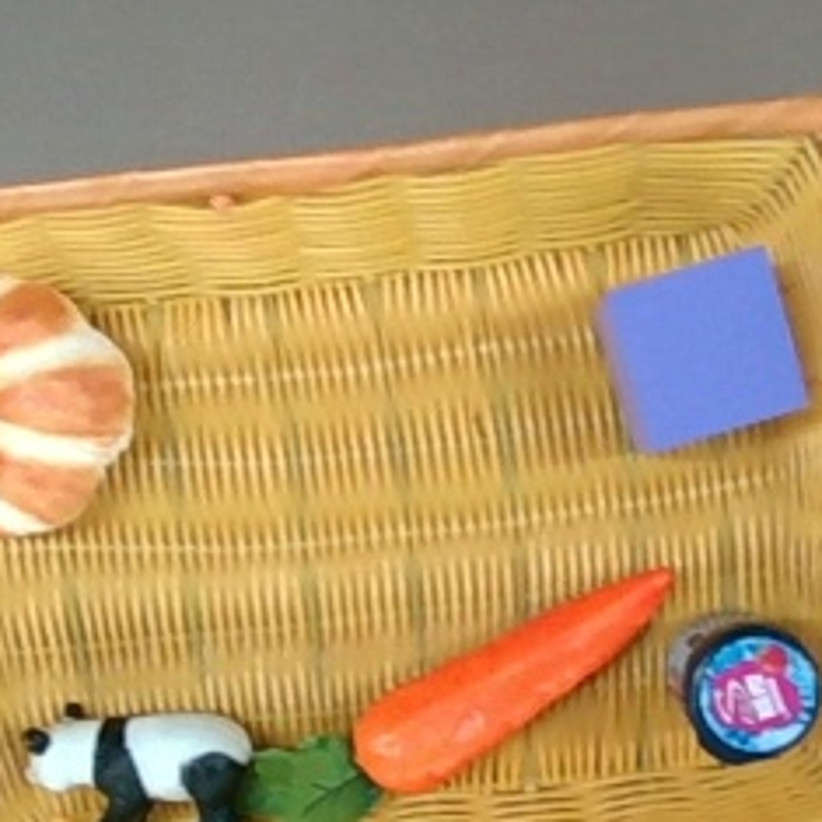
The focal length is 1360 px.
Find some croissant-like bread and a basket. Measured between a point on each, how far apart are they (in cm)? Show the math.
Croissant-like bread: at (54, 390), depth ≈ 50.1 cm
Basket: at (379, 463), depth ≈ 55.2 cm
Difference in the image plane ≈ 11.7 cm
Depth difference = 55.2 - 50.1 = 5.1 cm
Straight-line distance = sqrt(difference in the image plane^2 + depth difference^2) = sqrt(11.7^2 + 5.1^2) = 12.8 cm
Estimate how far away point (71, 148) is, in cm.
54.4
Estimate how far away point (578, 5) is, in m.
0.54
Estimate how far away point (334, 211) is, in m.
0.51
